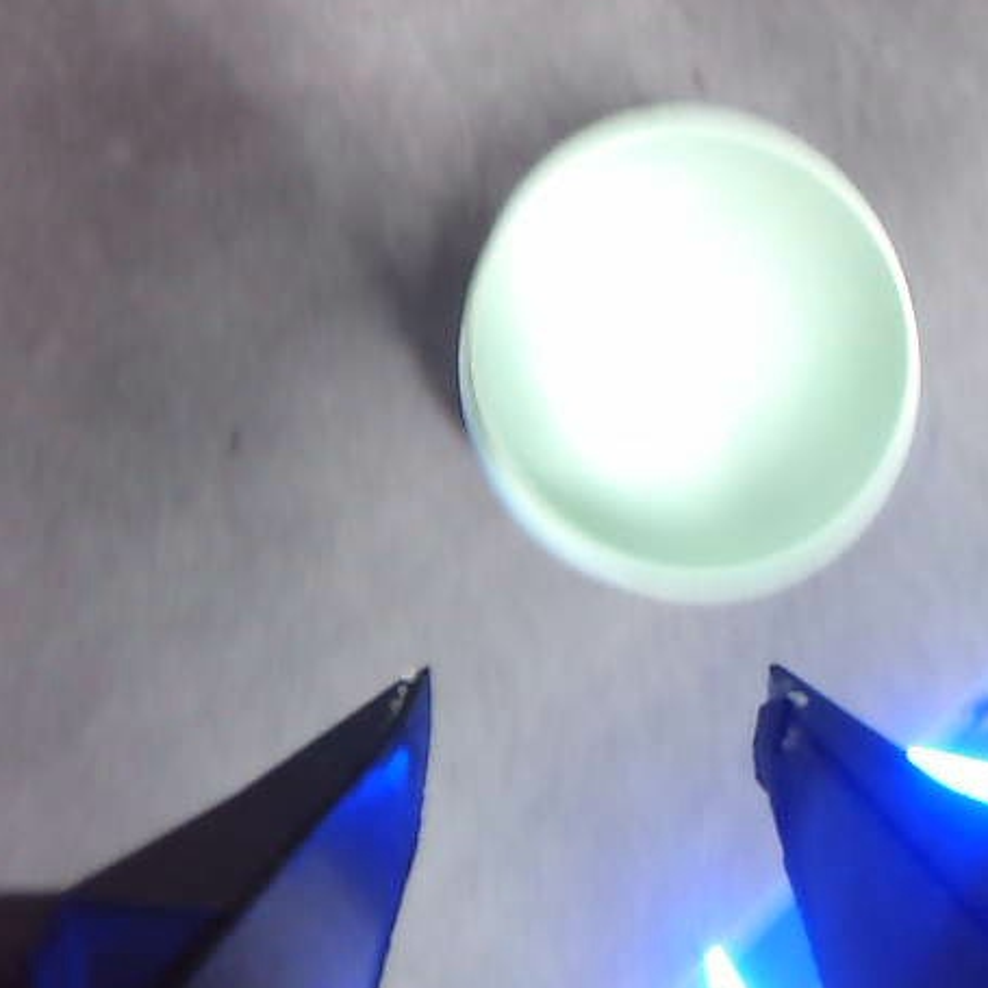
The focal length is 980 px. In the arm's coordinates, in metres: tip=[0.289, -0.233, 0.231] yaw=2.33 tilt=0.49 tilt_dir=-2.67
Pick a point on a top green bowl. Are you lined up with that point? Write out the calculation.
Top green bowl: at (691, 350)
Spot straight below the gripper: (509, 645)
Gap right in the picture ≈ 0.068 m
Gap up in the picture ≈ 0.109 m
Picture right, in the arm's axes = (cos(yaw), sin(yaw)) = (cos(2.33), sin(2.33)) = (-0.688, 0.725)
Picture up, in the arm's axes = (-sin(yaw), cos(yaw)) = (-0.725, -0.688)
Move = gap right * picture right + gap up * picture up = 0.068 * (-0.688, 0.725) + 0.109 * (-0.725, -0.688) = (-0.126, -0.026) m
New position = tip + move = (0.289, -0.233) + (-0.126, -0.026) = (0.163, -0.259) m
Length of the move = sqrt((-0.126)^2 + (-0.026)^2) = 0.129 m
Lined up (within 0.02 m)? 0.129 >= 0.02, so no
